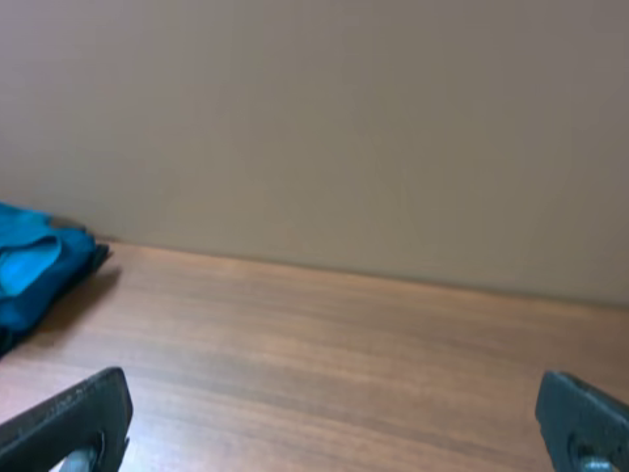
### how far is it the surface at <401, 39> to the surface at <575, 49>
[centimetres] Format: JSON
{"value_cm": 15.8}

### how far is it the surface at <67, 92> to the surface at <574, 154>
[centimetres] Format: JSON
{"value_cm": 64.0}

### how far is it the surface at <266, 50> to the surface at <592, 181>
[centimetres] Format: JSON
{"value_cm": 37.8}

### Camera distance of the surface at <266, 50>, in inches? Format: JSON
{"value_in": 18.3}

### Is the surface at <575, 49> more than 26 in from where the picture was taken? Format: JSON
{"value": false}

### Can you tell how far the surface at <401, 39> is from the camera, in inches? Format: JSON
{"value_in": 16.1}

